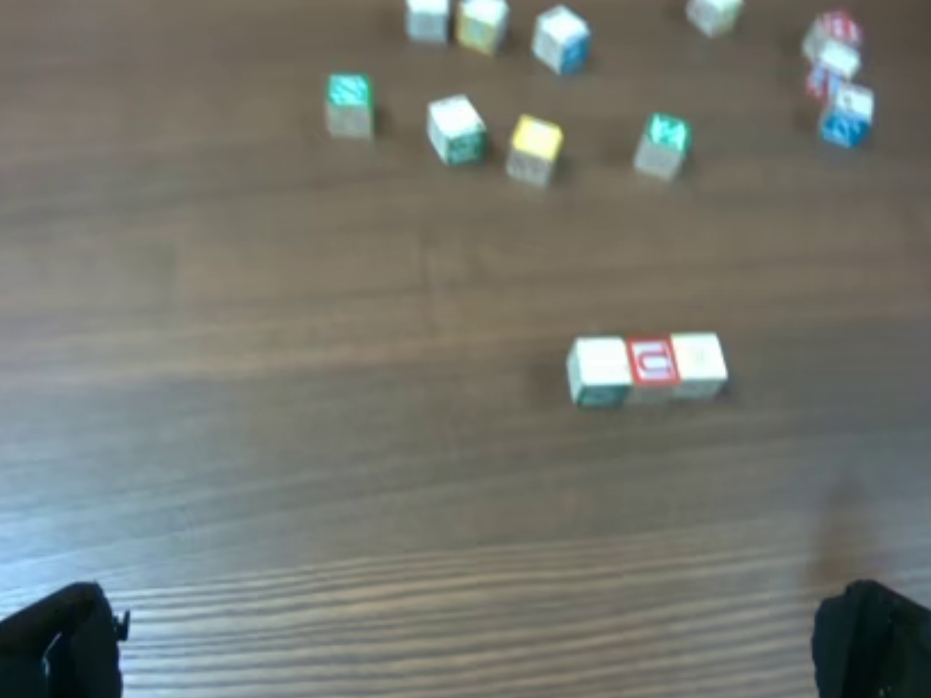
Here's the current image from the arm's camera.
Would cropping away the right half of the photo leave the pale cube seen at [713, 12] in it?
No
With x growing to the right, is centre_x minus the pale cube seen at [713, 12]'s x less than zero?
Yes
